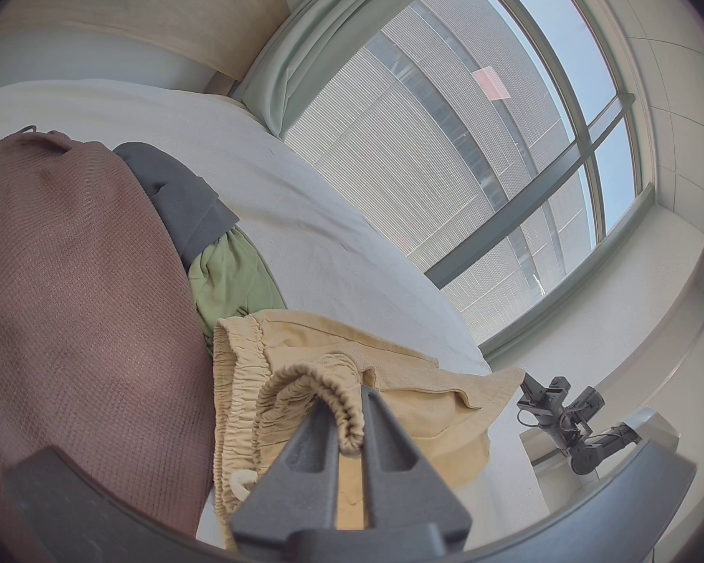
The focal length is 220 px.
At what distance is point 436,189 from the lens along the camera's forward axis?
1.168m

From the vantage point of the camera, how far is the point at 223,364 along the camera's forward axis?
0.422ft

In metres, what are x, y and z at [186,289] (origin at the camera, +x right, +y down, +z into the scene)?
(-0.120, 0.006, 0.132)

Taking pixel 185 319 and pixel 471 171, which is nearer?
pixel 185 319

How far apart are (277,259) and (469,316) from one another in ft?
5.922

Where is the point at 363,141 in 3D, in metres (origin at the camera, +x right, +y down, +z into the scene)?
(0.064, -0.704, 0.969)

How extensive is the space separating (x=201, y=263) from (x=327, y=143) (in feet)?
3.467

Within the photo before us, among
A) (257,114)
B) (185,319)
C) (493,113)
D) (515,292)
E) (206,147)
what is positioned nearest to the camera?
(185,319)

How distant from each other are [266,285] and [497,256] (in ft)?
5.443

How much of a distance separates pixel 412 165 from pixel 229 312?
119.7cm

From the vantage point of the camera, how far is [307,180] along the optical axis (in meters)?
0.678

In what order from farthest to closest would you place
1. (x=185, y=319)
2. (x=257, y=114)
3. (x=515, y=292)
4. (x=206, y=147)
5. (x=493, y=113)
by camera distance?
1. (x=515, y=292)
2. (x=493, y=113)
3. (x=257, y=114)
4. (x=206, y=147)
5. (x=185, y=319)

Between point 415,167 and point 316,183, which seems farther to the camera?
point 415,167

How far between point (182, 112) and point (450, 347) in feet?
3.288

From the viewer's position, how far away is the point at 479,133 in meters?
0.976

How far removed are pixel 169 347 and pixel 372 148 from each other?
45.87 inches

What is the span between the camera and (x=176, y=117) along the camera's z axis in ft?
0.914

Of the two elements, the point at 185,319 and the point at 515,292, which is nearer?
the point at 185,319

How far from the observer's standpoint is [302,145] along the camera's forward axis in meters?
0.947

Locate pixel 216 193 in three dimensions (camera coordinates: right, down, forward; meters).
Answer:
(-0.152, -0.098, 0.205)

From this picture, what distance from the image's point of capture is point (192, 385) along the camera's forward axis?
0.108 meters

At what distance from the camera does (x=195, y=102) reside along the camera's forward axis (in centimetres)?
38.1

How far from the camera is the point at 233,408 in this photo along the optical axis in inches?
3.97
